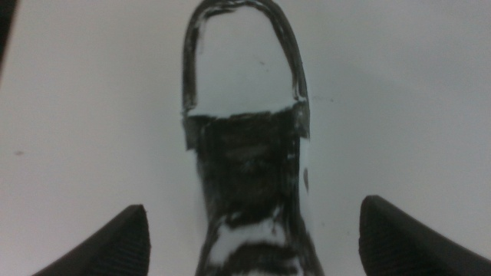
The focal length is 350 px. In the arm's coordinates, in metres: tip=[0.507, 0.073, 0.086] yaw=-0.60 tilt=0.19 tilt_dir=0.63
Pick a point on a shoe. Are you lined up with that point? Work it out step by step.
Shoe: at (245, 146)
Going straight down, the gripper lands at: (254, 218)
Offset right in the picture ≈ -0.002 m
Offset up in the picture ≈ 0.026 m
Picture right, in the arm's axes = (cos(yaw), sin(yaw)) = (cos(-0.60), sin(-0.60)) = (0.825, -0.565)
Picture up, in the arm's axes = (-sin(yaw), cos(yaw)) = (0.565, 0.825)
Move = offset right * picture right + offset up * picture up = -0.002 * (0.825, -0.565) + 0.026 * (0.565, 0.825) = (0.013, 0.023) m
New position = tip + move = (0.507, 0.073) + (0.013, 0.023) = (0.520, 0.096) m
Length of the move = sqrt(0.013^2 + 0.023^2) = 0.026 m
Lined up (within 0.02 m)? 0.026 >= 0.02, so no
